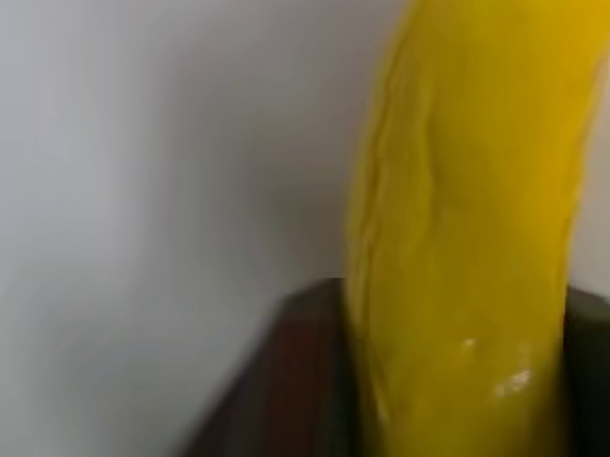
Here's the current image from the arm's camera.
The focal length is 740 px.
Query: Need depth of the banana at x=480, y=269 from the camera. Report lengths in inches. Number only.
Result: 2.6
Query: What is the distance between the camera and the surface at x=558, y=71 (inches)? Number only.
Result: 2.9
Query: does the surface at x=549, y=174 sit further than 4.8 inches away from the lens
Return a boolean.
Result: False
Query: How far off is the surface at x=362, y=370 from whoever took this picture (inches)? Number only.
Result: 2.7
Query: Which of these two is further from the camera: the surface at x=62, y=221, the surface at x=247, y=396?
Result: surface at x=62, y=221
